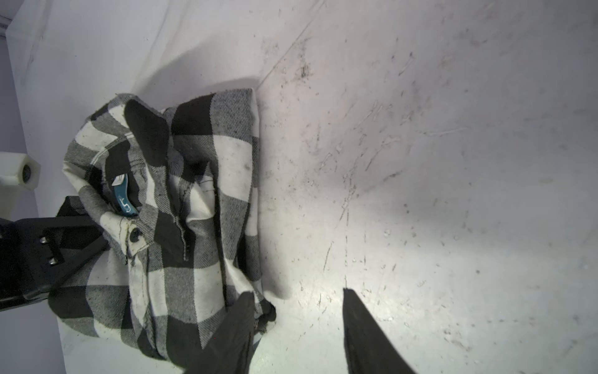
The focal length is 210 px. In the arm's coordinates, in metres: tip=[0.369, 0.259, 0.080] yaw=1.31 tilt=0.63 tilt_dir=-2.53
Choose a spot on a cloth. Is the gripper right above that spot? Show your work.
Cloth: at (154, 291)
Where the gripper would land: (335, 252)
Offset right in the image ≈ -0.138 m
Offset up in the image ≈ -0.041 m
Image right, in the arm's axes = (cos(yaw), sin(yaw)) = (cos(1.31), sin(1.31)) = (0.258, 0.966)
Image up, in the arm's axes = (-sin(yaw), cos(yaw)) = (-0.966, 0.258)
Move = offset right × image right + offset up × image up = -0.138 × (0.258, 0.966) + (-0.041) × (-0.966, 0.258) = (0.004, -0.144) m
Goal = tip + move = (0.369, 0.259) + (0.004, -0.144) = (0.373, 0.115) m
Distance to move = √(0.004² + (-0.144)²) = 0.144 m
Lined up (within 0.02 m)? 0.144 ≥ 0.02, so no
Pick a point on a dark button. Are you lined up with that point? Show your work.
Dark button: at (134, 237)
Where the gripper would land: (335, 252)
Offset right in the image ≈ -0.164 m
Offset up in the image ≈ -0.001 m
Image right, in the arm's axes = (cos(yaw), sin(yaw)) = (cos(1.31), sin(1.31)) = (0.258, 0.966)
Image up, in the arm's axes = (-sin(yaw), cos(yaw)) = (-0.966, 0.258)
Move = offset right × image right + offset up × image up = -0.164 × (0.258, 0.966) + (-0.001) × (-0.966, 0.258) = (-0.041, -0.159) m
Goal = tip + move = (0.369, 0.259) + (-0.041, -0.159) = (0.328, 0.100) m
Distance to move = √((-0.041)² + (-0.159)²) = 0.164 m
Lined up (within 0.02 m)? 0.164 ≥ 0.02, so no
